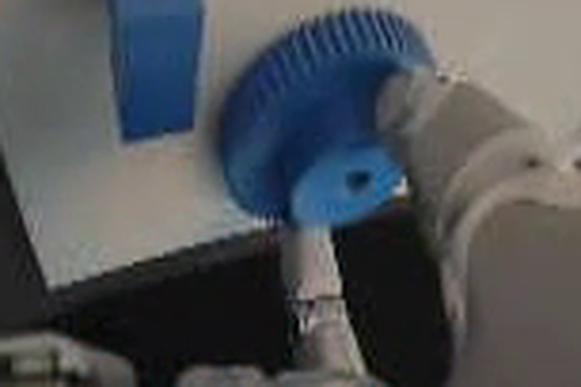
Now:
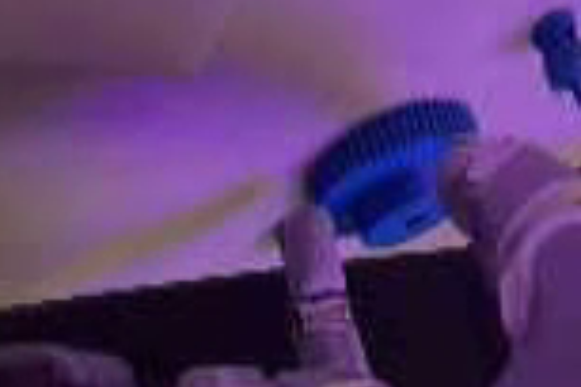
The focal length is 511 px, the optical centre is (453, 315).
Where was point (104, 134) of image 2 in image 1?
[555, 13]
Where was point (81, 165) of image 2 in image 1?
[531, 38]
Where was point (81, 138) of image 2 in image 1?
[542, 14]
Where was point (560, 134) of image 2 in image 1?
out of view
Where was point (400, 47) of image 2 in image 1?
out of view
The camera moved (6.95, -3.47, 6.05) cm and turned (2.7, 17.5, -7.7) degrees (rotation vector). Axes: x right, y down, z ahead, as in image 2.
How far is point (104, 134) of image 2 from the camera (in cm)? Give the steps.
Match in image 1: (555, 13)
Lens distortion: too large to triangulate
Depth ≈ 9.2 cm
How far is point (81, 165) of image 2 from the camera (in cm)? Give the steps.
Match in image 1: (531, 38)
Lens distortion: too large to triangulate
Depth ≈ 9.5 cm
